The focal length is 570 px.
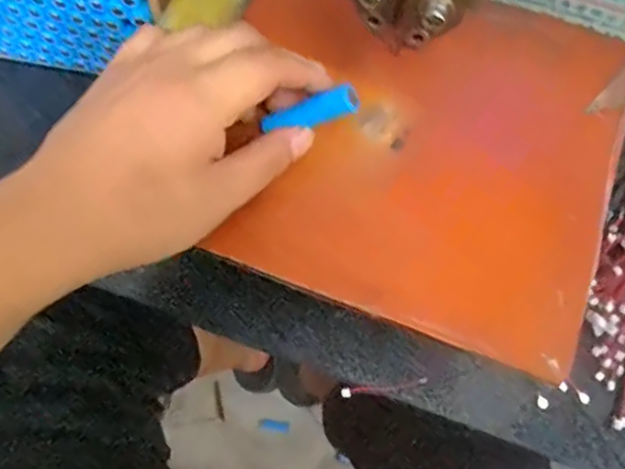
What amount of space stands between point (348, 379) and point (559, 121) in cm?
20.0

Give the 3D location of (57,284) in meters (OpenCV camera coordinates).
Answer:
(-0.111, 0.022, 0.250)

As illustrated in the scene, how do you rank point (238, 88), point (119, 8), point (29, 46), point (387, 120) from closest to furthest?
point (238, 88), point (387, 120), point (119, 8), point (29, 46)

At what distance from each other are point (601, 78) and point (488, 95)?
0.211ft

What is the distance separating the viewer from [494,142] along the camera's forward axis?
0.305 metres

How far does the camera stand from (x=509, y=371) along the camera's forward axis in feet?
1.208

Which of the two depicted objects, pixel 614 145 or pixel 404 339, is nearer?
pixel 614 145

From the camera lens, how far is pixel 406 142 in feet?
0.987

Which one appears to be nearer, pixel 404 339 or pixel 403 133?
pixel 403 133

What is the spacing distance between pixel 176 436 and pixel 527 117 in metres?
0.890

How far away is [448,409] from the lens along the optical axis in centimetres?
36.3

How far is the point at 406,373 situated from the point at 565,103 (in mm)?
188

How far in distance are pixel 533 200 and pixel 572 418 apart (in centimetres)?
15.8

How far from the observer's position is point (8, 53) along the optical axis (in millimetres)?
430

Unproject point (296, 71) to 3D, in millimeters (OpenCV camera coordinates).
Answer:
(-7, -72, 251)

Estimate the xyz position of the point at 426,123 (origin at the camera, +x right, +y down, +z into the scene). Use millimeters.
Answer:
(61, -59, 304)

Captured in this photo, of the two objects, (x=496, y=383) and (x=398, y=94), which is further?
(x=496, y=383)

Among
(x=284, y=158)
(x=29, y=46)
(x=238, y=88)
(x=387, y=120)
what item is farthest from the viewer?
(x=29, y=46)

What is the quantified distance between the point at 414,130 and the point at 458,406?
7.11 inches

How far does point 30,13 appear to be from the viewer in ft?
1.247

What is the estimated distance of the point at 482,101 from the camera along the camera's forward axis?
1.013ft

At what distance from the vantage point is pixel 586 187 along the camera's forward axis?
0.295 metres

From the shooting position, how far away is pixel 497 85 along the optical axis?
0.311 meters
